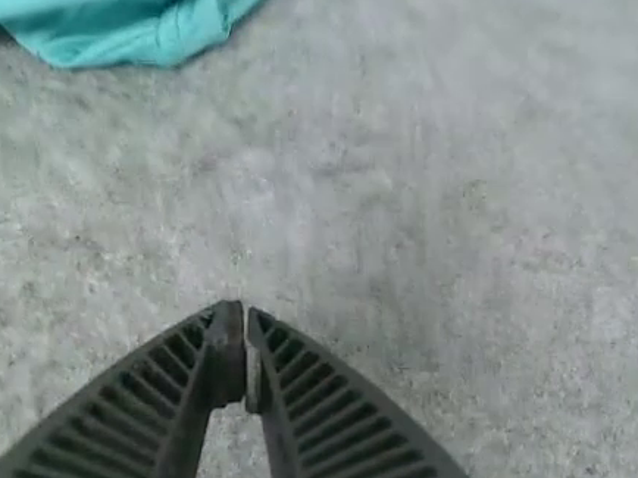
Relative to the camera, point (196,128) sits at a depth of 251 mm.
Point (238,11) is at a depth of 272 mm.
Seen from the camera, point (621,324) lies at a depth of 280 mm.
